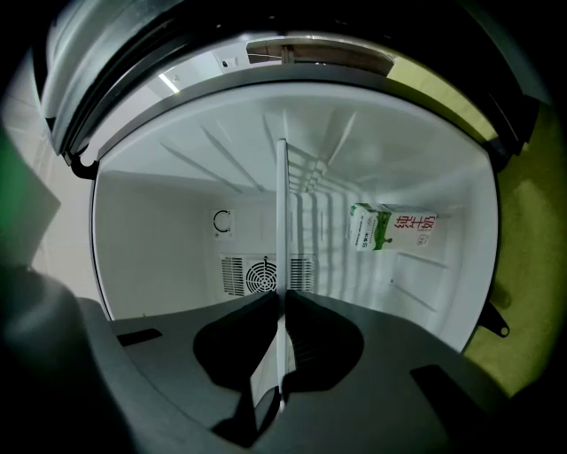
Compute the depth of the milk carton at (390, 228) in camera coordinates. Answer in mm. Return JSON.
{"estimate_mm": 129}
What is the distance between the camera and the thin white shelf at (282, 213)? Answer in mm. Return JSON.
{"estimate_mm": 104}
Out of the fridge at (159, 231) and pixel (346, 151), which is closer in? Return JSON.
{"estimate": "pixel (346, 151)"}
